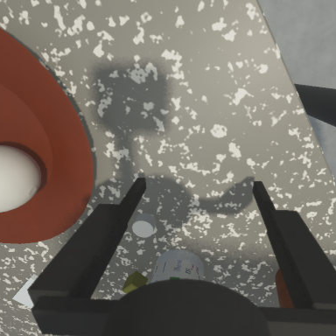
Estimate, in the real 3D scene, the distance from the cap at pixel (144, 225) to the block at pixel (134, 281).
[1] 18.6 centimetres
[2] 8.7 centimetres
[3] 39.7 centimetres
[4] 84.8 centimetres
[2]
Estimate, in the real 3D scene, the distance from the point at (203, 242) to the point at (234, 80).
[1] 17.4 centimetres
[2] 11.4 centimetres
[1]
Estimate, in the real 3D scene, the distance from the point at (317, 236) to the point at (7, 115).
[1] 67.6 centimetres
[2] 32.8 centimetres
[2]
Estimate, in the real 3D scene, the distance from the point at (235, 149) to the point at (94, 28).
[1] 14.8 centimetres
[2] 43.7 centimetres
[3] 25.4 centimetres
[1]
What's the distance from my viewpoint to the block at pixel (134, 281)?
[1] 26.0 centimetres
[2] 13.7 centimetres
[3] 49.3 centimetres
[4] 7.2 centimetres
[1]
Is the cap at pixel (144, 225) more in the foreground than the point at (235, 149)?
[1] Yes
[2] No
[2]
